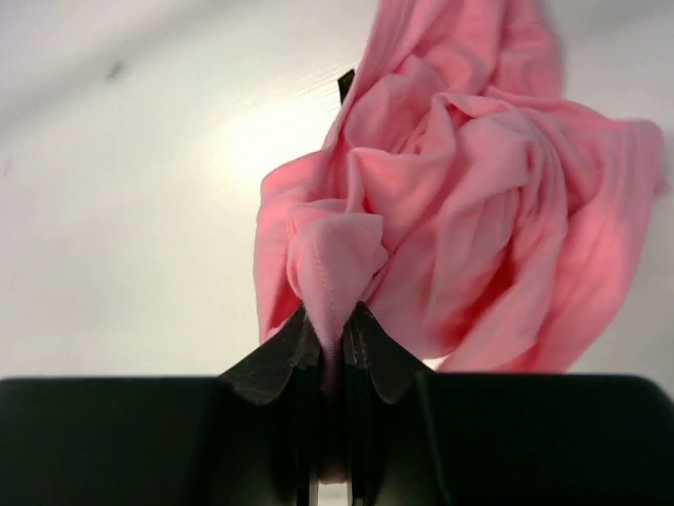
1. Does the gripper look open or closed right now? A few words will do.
Closed, pinching the fabric
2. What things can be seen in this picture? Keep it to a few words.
Pink cloth, black gripper, white surface
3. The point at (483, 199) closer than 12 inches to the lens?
Yes.
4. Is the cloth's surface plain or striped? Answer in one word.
Plain
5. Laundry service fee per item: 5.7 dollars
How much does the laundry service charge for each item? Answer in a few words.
5.7 dollars
